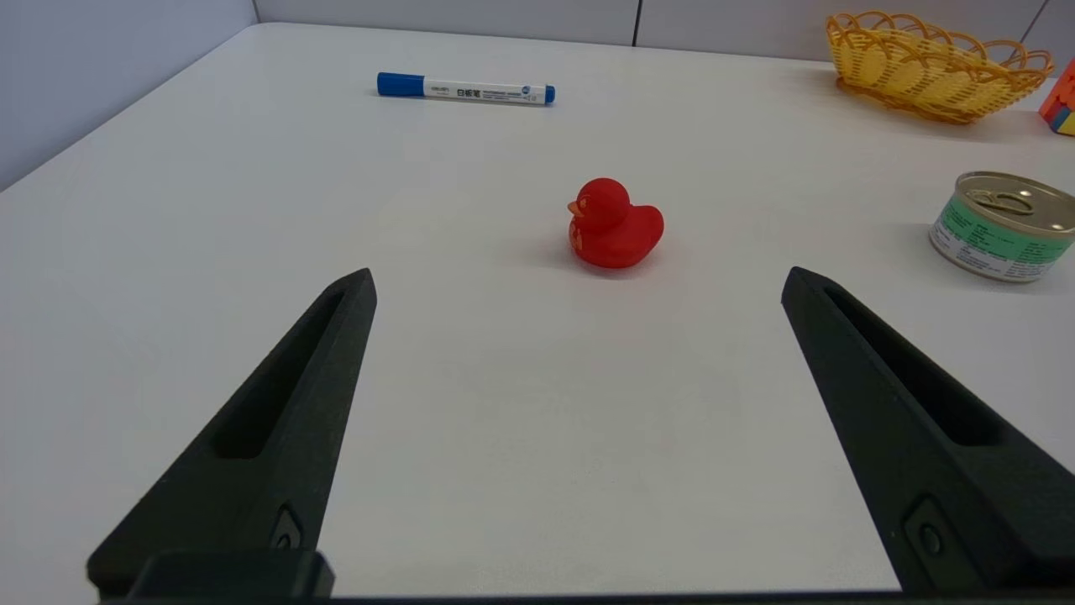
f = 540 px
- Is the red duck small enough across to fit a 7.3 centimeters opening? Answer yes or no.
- Yes.
